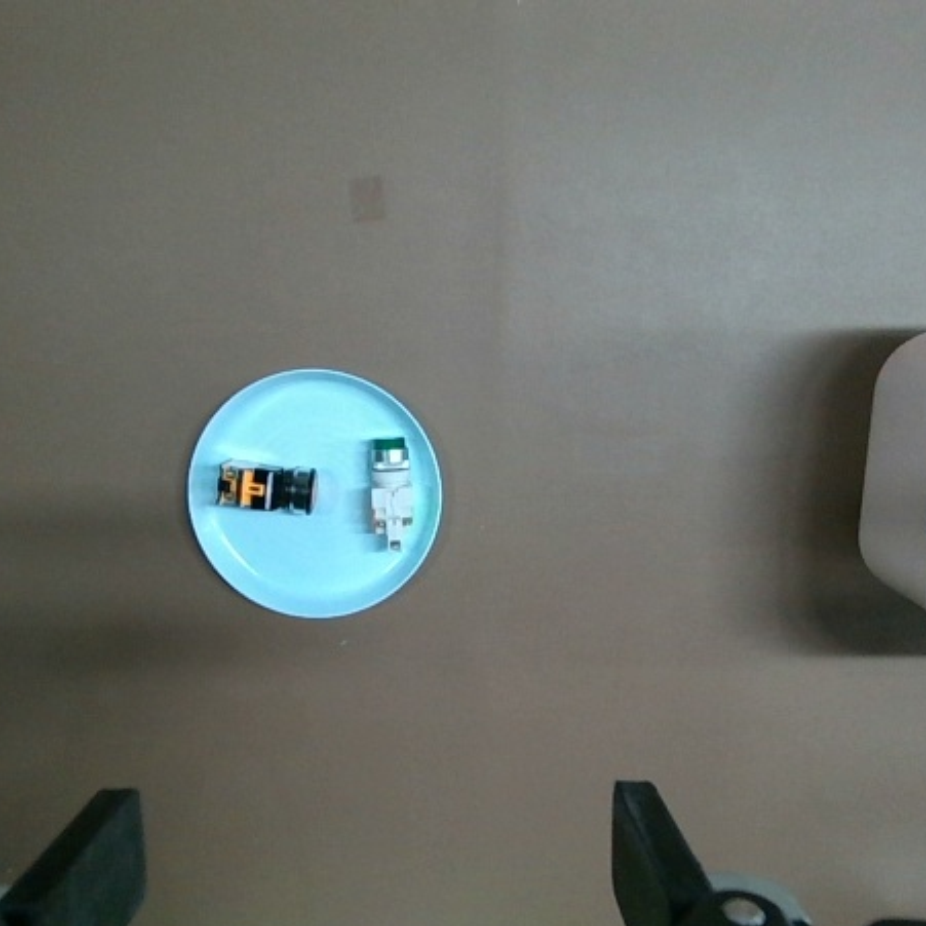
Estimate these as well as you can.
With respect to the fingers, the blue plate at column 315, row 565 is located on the left.
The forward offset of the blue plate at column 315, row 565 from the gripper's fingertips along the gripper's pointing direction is 44cm.
